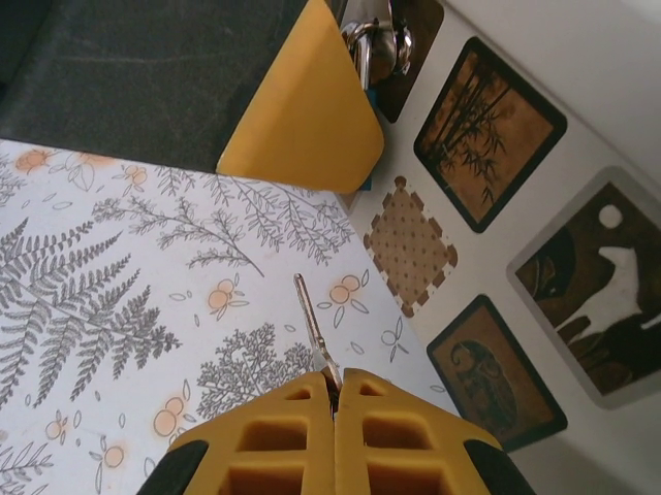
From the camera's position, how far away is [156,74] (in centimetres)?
6.6

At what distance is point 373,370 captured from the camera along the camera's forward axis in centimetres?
17.8

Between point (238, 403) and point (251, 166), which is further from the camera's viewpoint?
point (238, 403)

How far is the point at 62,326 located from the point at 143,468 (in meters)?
0.088

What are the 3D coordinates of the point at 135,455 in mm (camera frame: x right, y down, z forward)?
(-84, 90, 173)

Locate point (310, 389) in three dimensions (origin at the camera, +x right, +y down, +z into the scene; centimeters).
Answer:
(-0.4, 2.9, 8.3)

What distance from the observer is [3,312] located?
0.710 ft

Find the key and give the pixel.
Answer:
(312, 325)

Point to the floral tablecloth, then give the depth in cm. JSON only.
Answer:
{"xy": [115, 268], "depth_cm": 22.2}

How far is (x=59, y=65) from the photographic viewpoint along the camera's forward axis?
6.2 centimetres

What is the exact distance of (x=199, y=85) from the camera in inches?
2.68

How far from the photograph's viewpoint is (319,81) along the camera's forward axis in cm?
7.5

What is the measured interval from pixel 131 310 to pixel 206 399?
64mm

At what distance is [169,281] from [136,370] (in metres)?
0.047

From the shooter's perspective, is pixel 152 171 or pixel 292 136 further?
pixel 152 171

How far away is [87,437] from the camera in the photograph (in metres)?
0.179

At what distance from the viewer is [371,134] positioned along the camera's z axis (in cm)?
9.4

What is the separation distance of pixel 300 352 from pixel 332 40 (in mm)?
144

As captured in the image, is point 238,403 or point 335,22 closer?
point 335,22
